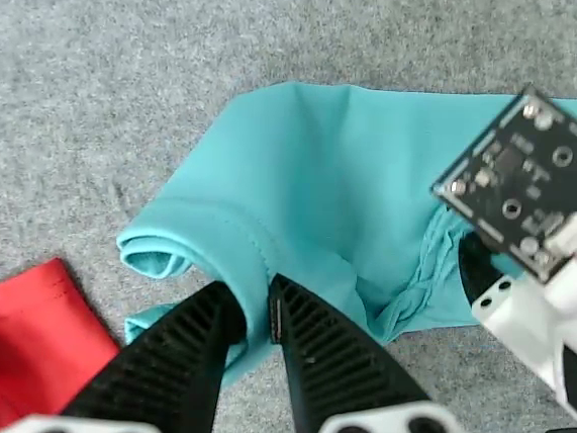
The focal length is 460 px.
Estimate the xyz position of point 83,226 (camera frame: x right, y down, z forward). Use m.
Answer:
(-0.106, 0.005, 0.236)

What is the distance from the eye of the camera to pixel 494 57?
23.9 centimetres

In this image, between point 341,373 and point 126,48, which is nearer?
point 341,373

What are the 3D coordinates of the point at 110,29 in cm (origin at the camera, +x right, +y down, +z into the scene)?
(-8.8, -9.2, 22.4)

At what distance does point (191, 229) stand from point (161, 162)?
0.114 metres

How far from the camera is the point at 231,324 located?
0.387 ft

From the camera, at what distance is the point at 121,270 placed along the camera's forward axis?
0.240 metres

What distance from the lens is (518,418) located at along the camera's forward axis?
0.266 meters

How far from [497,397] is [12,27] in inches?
12.63

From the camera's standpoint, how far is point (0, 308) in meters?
0.232

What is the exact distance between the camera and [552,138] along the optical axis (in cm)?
13.8

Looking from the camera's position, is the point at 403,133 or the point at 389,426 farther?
the point at 403,133

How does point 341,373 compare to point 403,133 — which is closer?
point 341,373

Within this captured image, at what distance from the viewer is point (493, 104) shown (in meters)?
0.234

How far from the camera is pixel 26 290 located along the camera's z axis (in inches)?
8.92

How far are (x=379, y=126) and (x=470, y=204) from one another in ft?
0.295

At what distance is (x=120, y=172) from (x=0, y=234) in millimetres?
70

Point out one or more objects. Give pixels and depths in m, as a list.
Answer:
- teal shirt (337,175): 0.224 m
